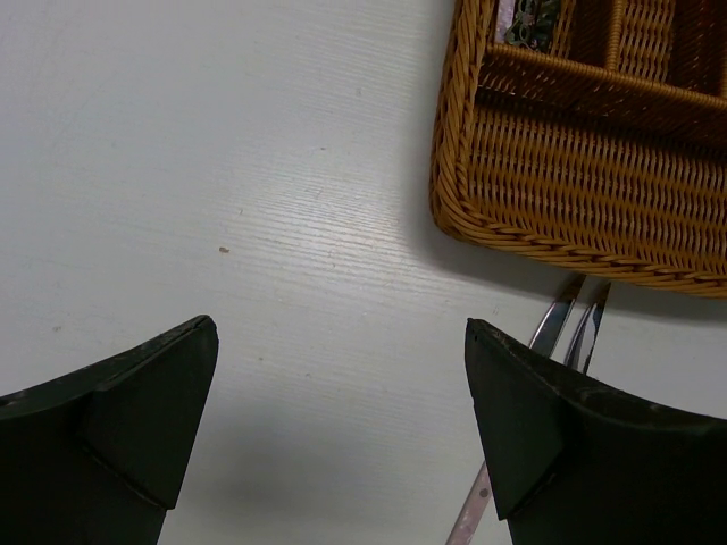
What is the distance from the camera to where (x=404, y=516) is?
0.306 m

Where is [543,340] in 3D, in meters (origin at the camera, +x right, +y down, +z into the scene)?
(0.139, 0.047, 0.327)

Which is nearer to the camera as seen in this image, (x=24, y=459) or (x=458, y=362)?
(x=24, y=459)

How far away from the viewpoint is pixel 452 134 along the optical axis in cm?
26.6

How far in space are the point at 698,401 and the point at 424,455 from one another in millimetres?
217

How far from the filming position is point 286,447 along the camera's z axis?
0.994ft

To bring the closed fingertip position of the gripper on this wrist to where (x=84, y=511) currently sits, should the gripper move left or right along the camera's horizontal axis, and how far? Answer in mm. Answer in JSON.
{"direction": "left", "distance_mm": 43}

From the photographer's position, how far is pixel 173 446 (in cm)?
11.5

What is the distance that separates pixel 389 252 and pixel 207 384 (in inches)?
7.94

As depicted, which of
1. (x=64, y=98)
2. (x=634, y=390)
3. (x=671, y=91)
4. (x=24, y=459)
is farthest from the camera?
(x=634, y=390)

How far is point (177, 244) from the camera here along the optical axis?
1.010ft

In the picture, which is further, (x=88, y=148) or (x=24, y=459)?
(x=88, y=148)

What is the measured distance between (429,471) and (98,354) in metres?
0.240

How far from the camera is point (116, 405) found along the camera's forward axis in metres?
0.088

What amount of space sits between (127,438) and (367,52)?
0.321m

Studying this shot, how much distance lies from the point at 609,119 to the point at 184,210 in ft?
1.049

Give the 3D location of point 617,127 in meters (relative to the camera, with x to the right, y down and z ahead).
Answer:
(0.203, -0.115, 0.341)

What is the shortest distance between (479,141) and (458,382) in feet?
0.581

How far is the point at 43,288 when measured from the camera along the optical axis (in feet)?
0.972

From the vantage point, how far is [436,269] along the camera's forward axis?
1.067 feet

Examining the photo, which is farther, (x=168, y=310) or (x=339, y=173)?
(x=339, y=173)

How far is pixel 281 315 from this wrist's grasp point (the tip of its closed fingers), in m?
0.168

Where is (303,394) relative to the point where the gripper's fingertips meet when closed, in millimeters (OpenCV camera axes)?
(-30, 64, 158)

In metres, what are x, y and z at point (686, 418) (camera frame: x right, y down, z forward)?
(0.050, 0.022, 0.067)

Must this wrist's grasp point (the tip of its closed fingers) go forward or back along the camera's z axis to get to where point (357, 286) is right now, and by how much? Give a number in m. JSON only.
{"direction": "forward", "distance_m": 0.169}

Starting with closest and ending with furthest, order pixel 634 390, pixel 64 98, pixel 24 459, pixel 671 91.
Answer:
pixel 24 459 < pixel 671 91 < pixel 64 98 < pixel 634 390

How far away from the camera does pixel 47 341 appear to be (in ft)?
0.964
